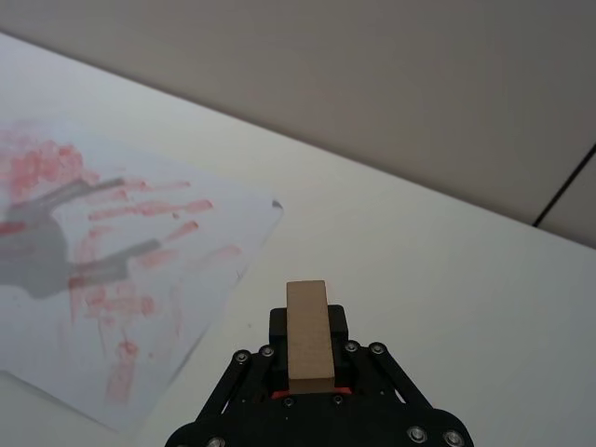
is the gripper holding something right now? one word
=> Yes
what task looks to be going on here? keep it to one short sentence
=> The robot seems to be making red marks on a sheet of paper, perhaps by stamping or painting with a block.
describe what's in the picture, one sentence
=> A black gripper holds a tan rectangular block over a white table, with a red-smeared sheet of white paper on the left and a grey wall behind.
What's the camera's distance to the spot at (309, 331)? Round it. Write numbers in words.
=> Six inches.
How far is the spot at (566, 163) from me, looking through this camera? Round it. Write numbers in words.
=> Thirteen inches.
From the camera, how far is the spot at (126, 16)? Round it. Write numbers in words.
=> Sixteen inches.
